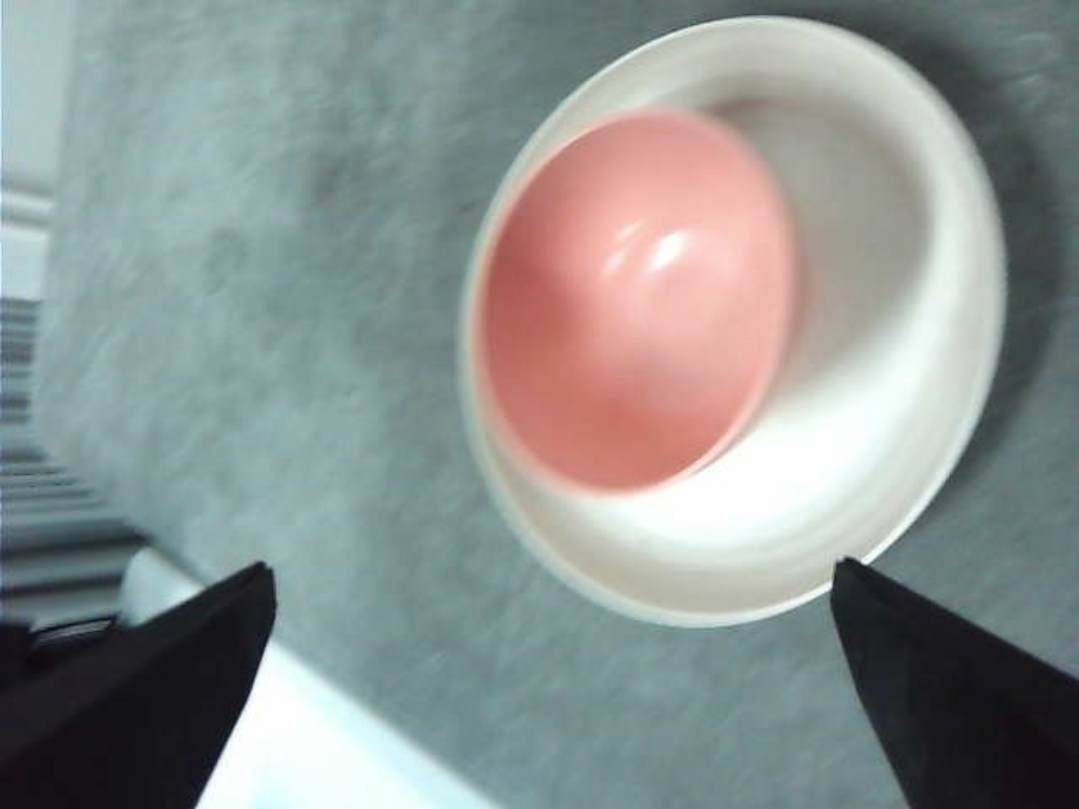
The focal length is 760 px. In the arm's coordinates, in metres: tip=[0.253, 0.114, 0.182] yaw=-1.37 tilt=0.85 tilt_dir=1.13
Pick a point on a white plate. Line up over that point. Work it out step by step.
White plate: pixel (864, 428)
Going straight down, the gripper lands at: (876, 537)
Offset right in the image: about -0.007 m
Offset up in the image: about 0.034 m
Image right, in the arm's axes = (cos(yaw), sin(yaw)) = (cos(-1.37), sin(-1.37)) = (0.199, -0.980)
Image up, in the arm's axes = (-sin(yaw), cos(yaw)) = (0.980, 0.199)
Move = offset right * image right + offset up * image up = -0.007 * (0.199, -0.980) + 0.034 * (0.980, 0.199) = (0.032, 0.014) m
New position = tip + move = (0.253, 0.114) + (0.032, 0.014) = (0.285, 0.128) m
Length of the move = sqrt(0.032^2 + 0.014^2) = 0.035 m
Already lined up (within 0.02 m)? 0.035 >= 0.02, so no
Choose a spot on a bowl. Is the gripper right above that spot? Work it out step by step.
Bowl: pixel (638, 278)
Going straight down, the gripper lands at: (876, 537)
Offset right in the image: about -0.088 m
Offset up in the image: about 0.094 m
Image right, in the arm's axes = (cos(yaw), sin(yaw)) = (cos(-1.37), sin(-1.37)) = (0.199, -0.980)
Image up, in the arm's axes = (-sin(yaw), cos(yaw)) = (0.980, 0.199)
Move = offset right * image right + offset up * image up = -0.088 * (0.199, -0.980) + 0.094 * (0.980, 0.199) = (0.075, 0.105) m
New position = tip + move = (0.253, 0.114) + (0.075, 0.105) = (0.328, 0.219) m
Length of the move = sqrt(0.075^2 + 0.105^2) = 0.129 m
Lined up (within 0.02 m)? 0.129 >= 0.02, so no
